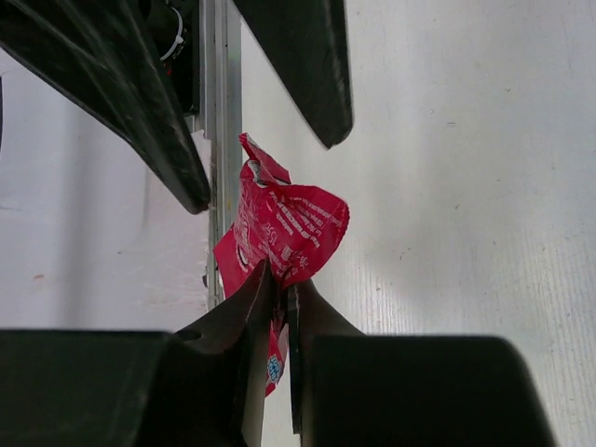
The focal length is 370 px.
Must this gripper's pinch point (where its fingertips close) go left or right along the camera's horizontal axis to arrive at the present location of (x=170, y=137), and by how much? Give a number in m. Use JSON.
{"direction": "left", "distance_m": 0.022}

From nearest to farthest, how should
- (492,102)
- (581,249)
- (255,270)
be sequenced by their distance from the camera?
(255,270), (581,249), (492,102)

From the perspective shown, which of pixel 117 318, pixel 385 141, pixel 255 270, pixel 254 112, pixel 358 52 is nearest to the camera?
pixel 255 270

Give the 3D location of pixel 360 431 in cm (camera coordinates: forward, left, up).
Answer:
(3.0, -0.5, -1.7)

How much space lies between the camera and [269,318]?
0.405 ft

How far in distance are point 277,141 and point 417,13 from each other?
16.6cm

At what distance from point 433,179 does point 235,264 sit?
0.614 feet

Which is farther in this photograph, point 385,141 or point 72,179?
point 72,179

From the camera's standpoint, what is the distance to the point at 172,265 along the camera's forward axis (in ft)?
1.348

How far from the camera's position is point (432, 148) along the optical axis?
29.3 centimetres

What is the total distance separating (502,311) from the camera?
0.847ft

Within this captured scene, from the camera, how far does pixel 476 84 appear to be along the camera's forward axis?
283mm

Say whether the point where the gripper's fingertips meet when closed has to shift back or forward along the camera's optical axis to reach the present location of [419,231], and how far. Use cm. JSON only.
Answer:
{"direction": "forward", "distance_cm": 14.2}

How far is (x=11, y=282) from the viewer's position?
22.47 inches

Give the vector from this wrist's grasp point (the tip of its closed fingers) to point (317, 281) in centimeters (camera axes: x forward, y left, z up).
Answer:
(17.9, -2.3, -3.1)

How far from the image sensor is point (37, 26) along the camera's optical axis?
97 mm

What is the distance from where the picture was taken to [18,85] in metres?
0.638

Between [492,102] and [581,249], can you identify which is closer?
[581,249]

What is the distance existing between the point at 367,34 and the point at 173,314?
0.345 metres

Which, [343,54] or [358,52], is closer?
[343,54]

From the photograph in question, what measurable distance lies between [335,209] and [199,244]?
0.311 m

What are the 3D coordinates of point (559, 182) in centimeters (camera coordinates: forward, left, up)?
(25.1, -18.1, 3.3)

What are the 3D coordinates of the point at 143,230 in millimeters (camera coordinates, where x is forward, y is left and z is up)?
(444, 189, -2)

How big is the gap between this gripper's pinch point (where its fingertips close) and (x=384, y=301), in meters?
0.173

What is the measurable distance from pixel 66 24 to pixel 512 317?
289mm

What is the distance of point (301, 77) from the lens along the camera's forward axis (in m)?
0.108

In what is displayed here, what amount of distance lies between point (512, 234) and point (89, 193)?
51.6 centimetres
